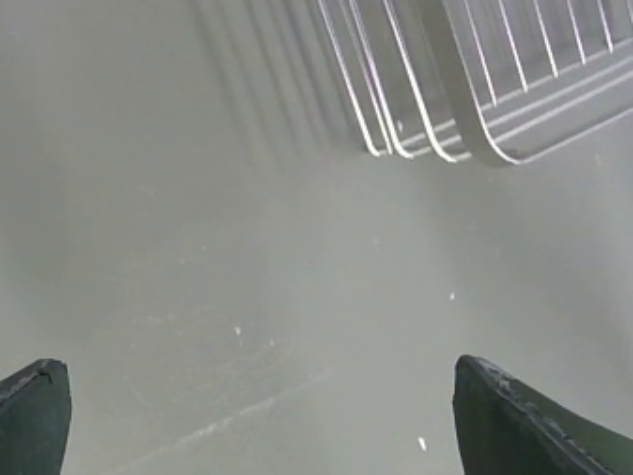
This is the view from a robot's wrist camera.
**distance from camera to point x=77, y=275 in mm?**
About 320 mm.

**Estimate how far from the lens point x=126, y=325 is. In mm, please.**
About 332 mm.

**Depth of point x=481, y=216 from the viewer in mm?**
About 466 mm.

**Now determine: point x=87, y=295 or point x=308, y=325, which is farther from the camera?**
Point x=308, y=325.

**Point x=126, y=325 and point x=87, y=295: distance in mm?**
About 23 mm.

